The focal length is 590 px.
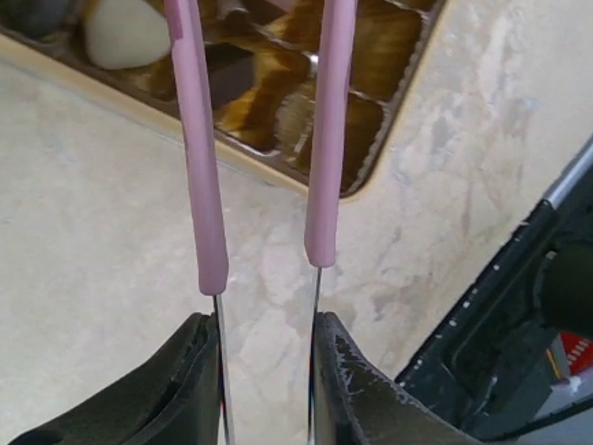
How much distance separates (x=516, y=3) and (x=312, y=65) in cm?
19.1

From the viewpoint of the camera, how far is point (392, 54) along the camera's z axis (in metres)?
0.265

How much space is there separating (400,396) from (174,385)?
1.41 inches

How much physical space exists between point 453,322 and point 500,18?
18.8cm

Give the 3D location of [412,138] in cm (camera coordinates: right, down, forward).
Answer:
(6.6, -4.7, 33.3)

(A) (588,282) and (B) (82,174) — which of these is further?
(A) (588,282)

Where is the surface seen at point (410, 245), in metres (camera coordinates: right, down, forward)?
(0.067, 0.014, 0.348)

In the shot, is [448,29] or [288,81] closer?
[288,81]

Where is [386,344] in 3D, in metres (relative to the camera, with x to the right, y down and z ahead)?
(0.054, 0.073, 0.354)

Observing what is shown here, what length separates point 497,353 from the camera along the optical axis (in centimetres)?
38.7

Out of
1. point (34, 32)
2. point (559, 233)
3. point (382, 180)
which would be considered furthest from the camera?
point (559, 233)

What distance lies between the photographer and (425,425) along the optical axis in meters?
0.079

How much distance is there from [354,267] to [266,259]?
0.183ft

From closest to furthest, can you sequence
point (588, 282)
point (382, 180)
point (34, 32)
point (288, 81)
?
point (34, 32), point (288, 81), point (382, 180), point (588, 282)

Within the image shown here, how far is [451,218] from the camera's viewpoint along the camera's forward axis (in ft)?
1.182

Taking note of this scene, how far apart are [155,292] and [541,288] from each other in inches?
9.90

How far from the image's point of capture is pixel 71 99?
0.793ft

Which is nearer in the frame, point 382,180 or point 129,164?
point 129,164

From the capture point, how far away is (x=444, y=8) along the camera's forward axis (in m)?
0.257

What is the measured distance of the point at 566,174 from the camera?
0.405 metres

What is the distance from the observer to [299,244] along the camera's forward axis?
309 millimetres

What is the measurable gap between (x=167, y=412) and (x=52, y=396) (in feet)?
0.673

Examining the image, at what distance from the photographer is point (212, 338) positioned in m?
0.120
